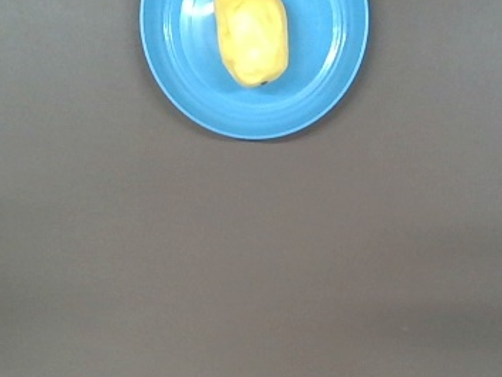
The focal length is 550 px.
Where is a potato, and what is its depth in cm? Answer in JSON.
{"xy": [252, 30], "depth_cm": 45.1}
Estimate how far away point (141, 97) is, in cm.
51.8
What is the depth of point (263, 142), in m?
0.524
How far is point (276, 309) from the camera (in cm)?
56.2
